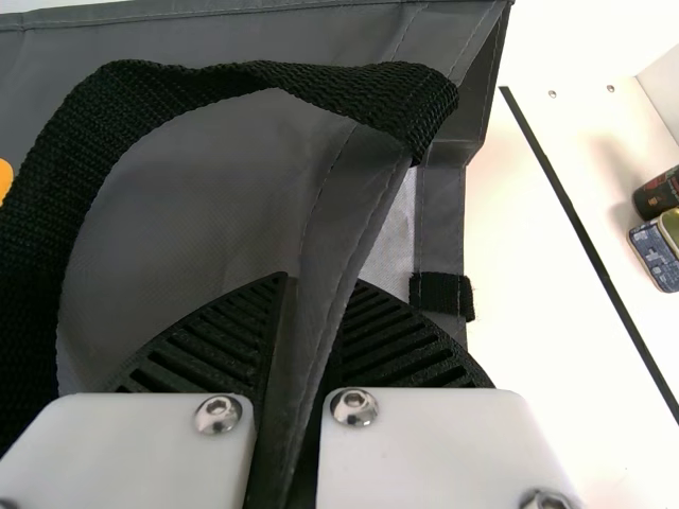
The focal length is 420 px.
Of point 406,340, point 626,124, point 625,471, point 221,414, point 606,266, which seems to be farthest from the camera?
point 626,124

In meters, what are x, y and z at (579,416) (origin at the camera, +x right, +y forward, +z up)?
(0.253, 0.431, -0.177)

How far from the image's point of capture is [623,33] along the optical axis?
559 mm

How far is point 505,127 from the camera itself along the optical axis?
0.551 meters

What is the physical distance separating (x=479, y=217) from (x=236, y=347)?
436 millimetres

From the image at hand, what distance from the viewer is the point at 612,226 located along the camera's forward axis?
1.799 ft

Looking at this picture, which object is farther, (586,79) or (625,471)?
(586,79)

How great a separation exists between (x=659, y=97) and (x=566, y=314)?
1.544 feet

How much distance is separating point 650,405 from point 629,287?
14.0cm

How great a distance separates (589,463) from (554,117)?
0.447 metres

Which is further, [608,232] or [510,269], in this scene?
[608,232]

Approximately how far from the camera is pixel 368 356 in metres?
0.090

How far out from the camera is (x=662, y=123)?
673 mm

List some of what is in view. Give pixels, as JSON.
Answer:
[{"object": "black strap", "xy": [90, 138]}]

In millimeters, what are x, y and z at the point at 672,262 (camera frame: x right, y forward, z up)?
(409, 504, -18)

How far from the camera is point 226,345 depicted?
0.093 meters

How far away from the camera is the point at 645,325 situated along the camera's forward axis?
19.85 inches

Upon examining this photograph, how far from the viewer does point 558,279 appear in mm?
488
